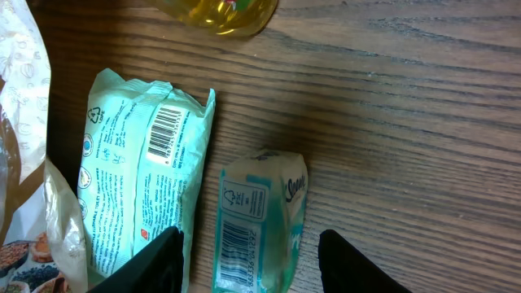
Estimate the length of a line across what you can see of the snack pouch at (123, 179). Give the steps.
Physical size ≈ 7.0 cm
Endpoints: (79, 173), (198, 191)
Size in pixels = √((198 - 79)² + (191 - 173)²) = 120 px
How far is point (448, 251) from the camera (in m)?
0.12
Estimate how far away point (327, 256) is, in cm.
8.5
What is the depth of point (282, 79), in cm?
13.7
